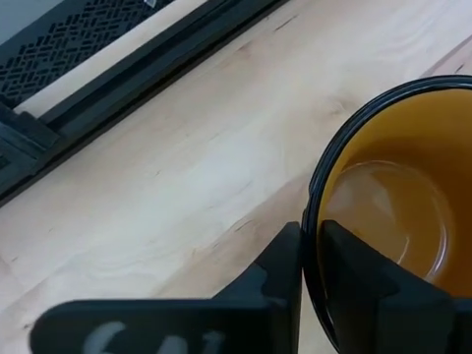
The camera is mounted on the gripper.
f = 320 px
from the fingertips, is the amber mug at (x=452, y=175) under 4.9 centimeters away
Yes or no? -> No.
